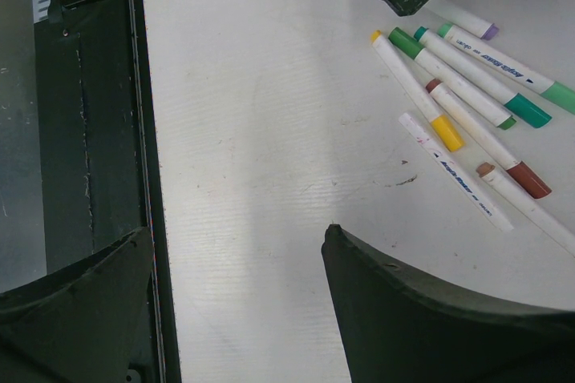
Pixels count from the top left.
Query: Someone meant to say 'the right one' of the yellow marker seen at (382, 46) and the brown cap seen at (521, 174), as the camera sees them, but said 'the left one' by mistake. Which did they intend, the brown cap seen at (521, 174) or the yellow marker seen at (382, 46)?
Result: the brown cap
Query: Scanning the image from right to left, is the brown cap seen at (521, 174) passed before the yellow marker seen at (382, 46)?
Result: yes
